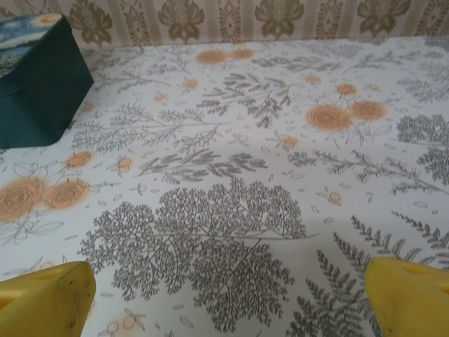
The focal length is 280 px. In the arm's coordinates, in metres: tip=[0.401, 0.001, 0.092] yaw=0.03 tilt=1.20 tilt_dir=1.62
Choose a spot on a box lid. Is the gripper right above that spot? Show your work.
Box lid: at (21, 31)
Spot straight below the gripper: (238, 329)
Error right in the image ≈ -0.194 m
Error up in the image ≈ 0.239 m
Image right, in the arm's axes = (cos(yaw), sin(yaw)) = (cos(0.03), sin(0.03)) = (1.000, 0.030)
Image up, in the arm's axes = (-sin(yaw), cos(yaw)) = (-0.030, 1.000)
Move = error right × image right + error up × image up = -0.194 × (1.000, 0.030) + 0.239 × (-0.030, 1.000) = (-0.201, 0.233) m
Goal = tip + move = (0.401, 0.001) + (-0.201, 0.233) = (0.200, 0.234) m
Length of the move = √((-0.201)² + 0.233²) = 0.308 m
Lined up (within 0.02 m)? 0.308 ≥ 0.02, so no
